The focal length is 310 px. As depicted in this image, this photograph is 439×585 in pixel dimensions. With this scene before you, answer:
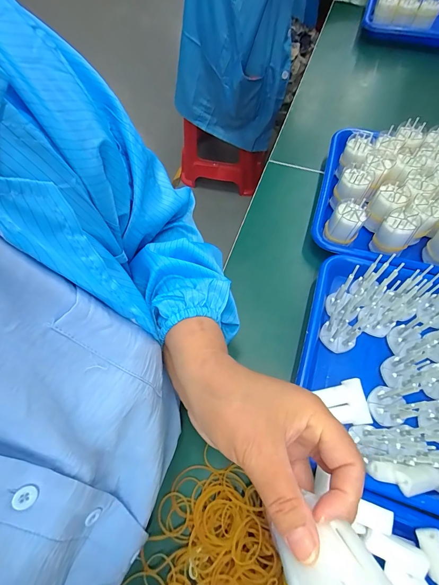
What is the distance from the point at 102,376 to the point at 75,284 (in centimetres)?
6.3

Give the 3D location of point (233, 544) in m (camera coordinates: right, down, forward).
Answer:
(0.012, 0.209, 0.257)

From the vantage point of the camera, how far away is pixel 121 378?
0.212m

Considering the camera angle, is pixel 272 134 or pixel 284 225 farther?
pixel 272 134

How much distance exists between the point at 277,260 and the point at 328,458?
274mm

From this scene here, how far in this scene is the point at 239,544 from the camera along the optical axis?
0.258m

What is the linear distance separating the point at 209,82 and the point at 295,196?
869mm

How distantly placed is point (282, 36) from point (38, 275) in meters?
1.069

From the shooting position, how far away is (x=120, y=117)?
24.1 cm

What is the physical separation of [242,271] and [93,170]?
0.251m

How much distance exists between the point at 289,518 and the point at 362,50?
34.70 inches

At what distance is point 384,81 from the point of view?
722mm

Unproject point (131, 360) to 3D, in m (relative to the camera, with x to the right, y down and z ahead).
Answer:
(-0.061, 0.047, 0.213)

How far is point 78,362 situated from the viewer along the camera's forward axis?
19.3 cm

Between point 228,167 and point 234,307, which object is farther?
point 228,167

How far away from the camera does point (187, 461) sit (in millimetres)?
316

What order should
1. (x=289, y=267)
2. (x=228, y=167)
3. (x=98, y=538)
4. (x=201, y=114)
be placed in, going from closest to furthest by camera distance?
(x=98, y=538)
(x=289, y=267)
(x=201, y=114)
(x=228, y=167)

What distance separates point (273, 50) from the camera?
36.79 inches

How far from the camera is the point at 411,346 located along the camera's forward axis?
35.0 cm

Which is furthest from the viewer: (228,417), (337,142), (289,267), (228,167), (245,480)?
(228,167)

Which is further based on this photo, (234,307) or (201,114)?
(201,114)

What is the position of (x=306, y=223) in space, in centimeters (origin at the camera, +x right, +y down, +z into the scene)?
(12.6, -10.0, 44.9)

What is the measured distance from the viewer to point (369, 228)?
17.03 inches
